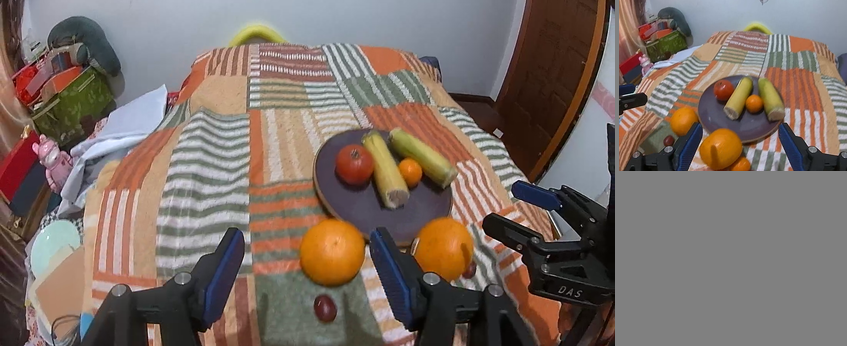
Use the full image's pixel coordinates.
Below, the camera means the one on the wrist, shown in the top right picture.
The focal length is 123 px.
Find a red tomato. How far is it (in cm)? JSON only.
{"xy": [723, 90], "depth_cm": 26.8}
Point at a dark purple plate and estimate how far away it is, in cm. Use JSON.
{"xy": [711, 113], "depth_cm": 26.7}
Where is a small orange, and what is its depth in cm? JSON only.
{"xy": [753, 103], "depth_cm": 25.1}
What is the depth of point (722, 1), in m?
1.075
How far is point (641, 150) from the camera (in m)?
0.184
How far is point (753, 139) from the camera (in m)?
0.207
